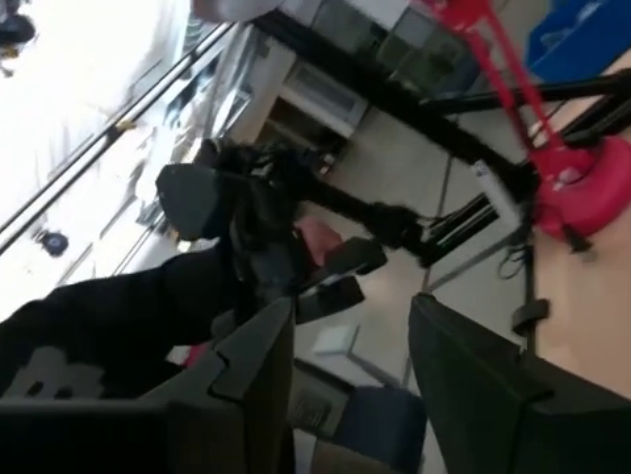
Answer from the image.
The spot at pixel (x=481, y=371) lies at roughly 2.7 in from the camera.
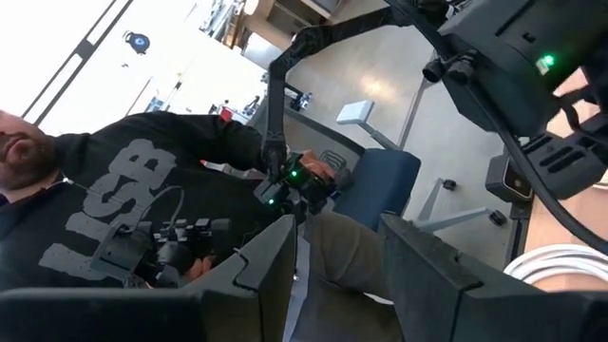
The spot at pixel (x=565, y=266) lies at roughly 11.7 in from the camera.
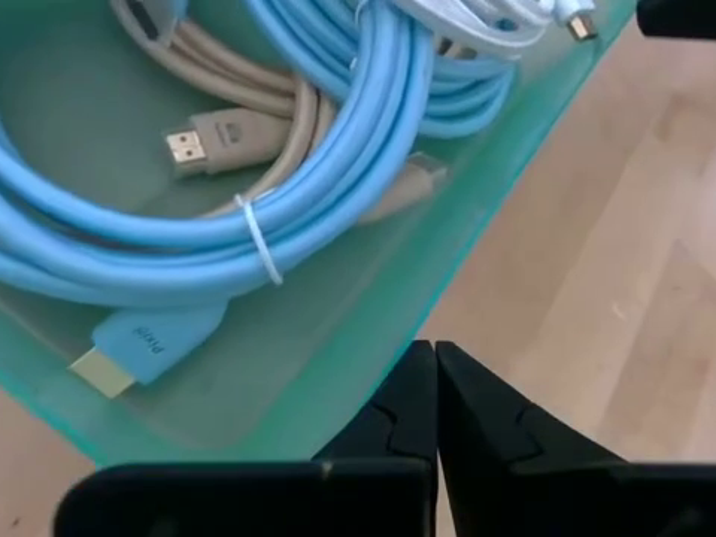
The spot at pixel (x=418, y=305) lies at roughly 7.3 in from the camera.
